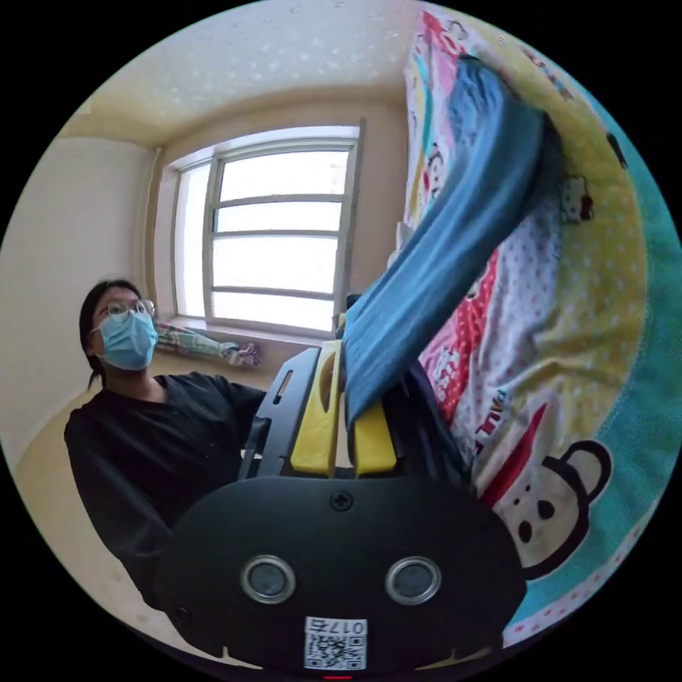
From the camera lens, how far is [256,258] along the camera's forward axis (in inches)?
60.61

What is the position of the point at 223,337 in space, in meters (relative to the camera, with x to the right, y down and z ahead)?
(-1.075, -0.090, 1.643)

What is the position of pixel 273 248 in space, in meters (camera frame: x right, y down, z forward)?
(-0.558, -0.832, 1.494)

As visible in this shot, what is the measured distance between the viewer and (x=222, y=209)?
1342 millimetres

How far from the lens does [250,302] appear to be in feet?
5.653

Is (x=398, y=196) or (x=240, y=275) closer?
(x=398, y=196)

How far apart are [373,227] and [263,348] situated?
1.305 metres

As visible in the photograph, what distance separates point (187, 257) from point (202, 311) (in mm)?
603

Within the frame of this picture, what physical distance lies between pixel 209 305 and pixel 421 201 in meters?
2.001

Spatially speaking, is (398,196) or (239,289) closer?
(398,196)

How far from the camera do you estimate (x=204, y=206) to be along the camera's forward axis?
132.8 cm

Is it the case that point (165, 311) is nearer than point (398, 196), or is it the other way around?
point (398, 196)

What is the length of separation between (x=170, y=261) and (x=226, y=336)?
3.801 ft

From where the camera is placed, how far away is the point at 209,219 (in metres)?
1.356

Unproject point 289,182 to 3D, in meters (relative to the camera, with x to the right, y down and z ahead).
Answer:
(-0.401, -1.302, 1.216)

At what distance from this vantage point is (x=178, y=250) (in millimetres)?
1548

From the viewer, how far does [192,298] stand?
1.762 meters

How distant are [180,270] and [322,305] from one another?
1.642 metres

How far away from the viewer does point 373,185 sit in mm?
1052

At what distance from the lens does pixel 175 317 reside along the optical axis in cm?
182.1

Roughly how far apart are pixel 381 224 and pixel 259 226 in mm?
1000
